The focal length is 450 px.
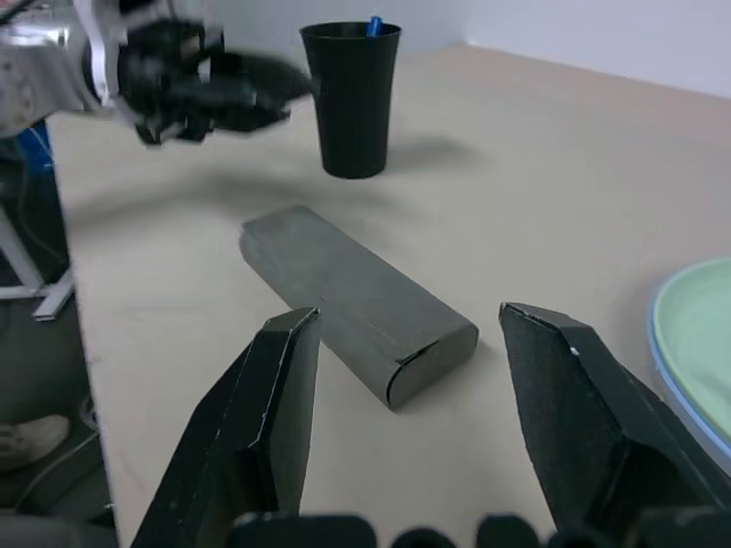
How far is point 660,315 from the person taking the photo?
214 mm

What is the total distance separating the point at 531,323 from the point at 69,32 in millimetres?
308

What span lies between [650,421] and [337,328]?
0.521 feet

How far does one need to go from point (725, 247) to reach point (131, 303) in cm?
38.0

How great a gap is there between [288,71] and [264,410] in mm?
239

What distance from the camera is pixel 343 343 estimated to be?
20.9 cm

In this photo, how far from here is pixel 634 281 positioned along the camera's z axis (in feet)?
0.88

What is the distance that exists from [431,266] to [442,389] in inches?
3.76

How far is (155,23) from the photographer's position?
0.830 feet

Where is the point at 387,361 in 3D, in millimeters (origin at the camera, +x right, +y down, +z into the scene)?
(12, 36, 186)

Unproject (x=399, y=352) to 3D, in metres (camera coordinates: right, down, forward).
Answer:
(0.017, 0.033, 0.189)

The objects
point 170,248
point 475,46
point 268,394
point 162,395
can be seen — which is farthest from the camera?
point 475,46

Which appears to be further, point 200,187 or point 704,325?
point 200,187

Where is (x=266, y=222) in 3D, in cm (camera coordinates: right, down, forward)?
(-5.7, -3.2, 27.8)

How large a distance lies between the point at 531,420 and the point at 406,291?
139mm

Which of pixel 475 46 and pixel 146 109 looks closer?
pixel 146 109

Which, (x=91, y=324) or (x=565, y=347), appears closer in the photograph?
(x=565, y=347)

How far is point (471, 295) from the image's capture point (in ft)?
0.87

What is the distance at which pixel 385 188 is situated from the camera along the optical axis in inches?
14.62

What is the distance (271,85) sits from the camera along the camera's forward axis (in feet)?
0.85

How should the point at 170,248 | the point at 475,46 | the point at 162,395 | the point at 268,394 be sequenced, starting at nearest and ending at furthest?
the point at 268,394 → the point at 162,395 → the point at 170,248 → the point at 475,46

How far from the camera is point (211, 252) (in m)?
0.31

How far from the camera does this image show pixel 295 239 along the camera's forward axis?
10.38 inches
